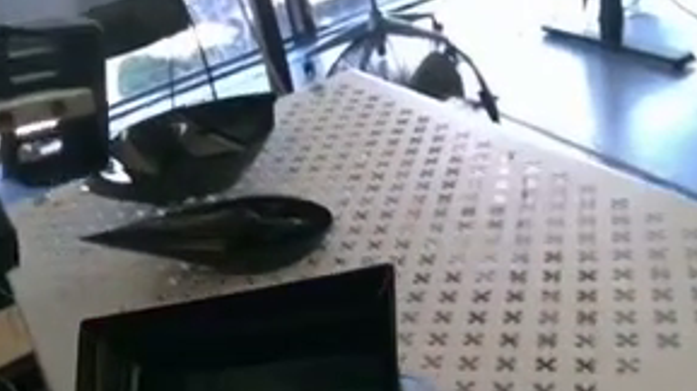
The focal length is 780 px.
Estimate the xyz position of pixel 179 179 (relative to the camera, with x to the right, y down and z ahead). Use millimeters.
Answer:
(-77, -7, 358)

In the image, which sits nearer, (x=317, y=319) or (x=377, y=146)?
(x=317, y=319)

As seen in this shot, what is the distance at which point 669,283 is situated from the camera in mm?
248

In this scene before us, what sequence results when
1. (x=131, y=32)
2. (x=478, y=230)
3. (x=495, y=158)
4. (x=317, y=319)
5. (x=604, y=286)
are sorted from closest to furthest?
(x=317, y=319) → (x=604, y=286) → (x=478, y=230) → (x=495, y=158) → (x=131, y=32)

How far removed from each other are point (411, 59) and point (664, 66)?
2.931 ft

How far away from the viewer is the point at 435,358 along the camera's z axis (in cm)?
23.8

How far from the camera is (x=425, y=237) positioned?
304 millimetres

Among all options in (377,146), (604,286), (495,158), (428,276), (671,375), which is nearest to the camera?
(671,375)

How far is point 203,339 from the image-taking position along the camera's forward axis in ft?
0.409

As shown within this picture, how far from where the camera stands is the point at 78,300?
0.310 meters

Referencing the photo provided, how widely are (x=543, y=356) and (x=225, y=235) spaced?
0.456 feet

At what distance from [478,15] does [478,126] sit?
11.256 feet

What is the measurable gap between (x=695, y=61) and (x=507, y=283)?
9.372 feet

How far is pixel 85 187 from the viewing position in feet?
1.324

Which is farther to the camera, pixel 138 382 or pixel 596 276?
pixel 596 276

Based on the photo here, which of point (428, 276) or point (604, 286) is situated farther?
point (428, 276)

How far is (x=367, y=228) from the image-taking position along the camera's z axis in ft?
1.046

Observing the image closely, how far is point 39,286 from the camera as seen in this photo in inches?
12.86

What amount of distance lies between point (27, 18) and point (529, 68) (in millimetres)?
2493

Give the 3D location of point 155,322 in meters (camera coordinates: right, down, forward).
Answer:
(-0.031, 0.021, 0.125)

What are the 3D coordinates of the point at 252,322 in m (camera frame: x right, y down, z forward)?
(-0.015, 0.020, 0.121)

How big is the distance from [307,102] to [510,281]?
222 millimetres

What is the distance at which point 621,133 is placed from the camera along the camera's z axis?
2483 mm
